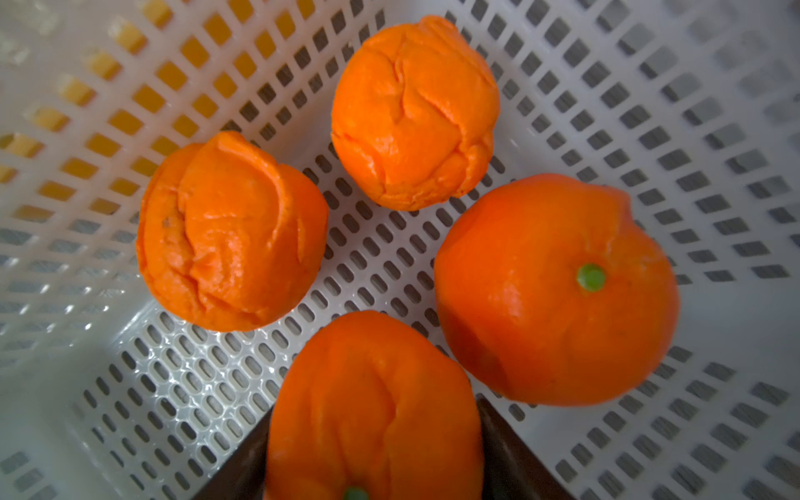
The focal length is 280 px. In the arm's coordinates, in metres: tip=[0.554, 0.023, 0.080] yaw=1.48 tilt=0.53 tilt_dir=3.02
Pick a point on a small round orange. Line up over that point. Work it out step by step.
Small round orange: pixel (234, 214)
Where the gripper would land: (387, 412)
Error right in the image ≈ -0.050 m
Error up in the image ≈ 0.061 m
Image right, in the arm's axes = (cos(yaw), sin(yaw)) = (cos(1.48), sin(1.48)) = (0.091, 0.996)
Image up, in the arm's axes = (-sin(yaw), cos(yaw)) = (-0.996, 0.091)
Move = error right × image right + error up × image up = -0.050 × (0.091, 0.996) + 0.061 × (-0.996, 0.091) = (-0.065, -0.044) m
Goal = tip + move = (0.554, 0.023) + (-0.065, -0.044) = (0.489, -0.021) m
Length of the move = √((-0.065)² + (-0.044)²) = 0.078 m
Lined up before moving (within 0.02 m)? 0.078 ≥ 0.02, so no
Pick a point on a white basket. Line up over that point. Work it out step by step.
White basket: pixel (651, 101)
Where the gripper would land: (387, 412)
Error right in the image ≈ 0.092 m
Error up in the image ≈ 0.100 m
Image right, in the arm's axes = (cos(yaw), sin(yaw)) = (cos(1.48), sin(1.48)) = (0.091, 0.996)
Image up, in the arm's axes = (-sin(yaw), cos(yaw)) = (-0.996, 0.091)
Move = error right × image right + error up × image up = 0.092 × (0.091, 0.996) + 0.100 × (-0.996, 0.091) = (-0.091, 0.101) m
Goal = tip + move = (0.554, 0.023) + (-0.091, 0.101) = (0.463, 0.124) m
Length of the move = √((-0.091)² + 0.101²) = 0.136 m
Lined up before moving (within 0.02 m)? 0.136 ≥ 0.02, so no
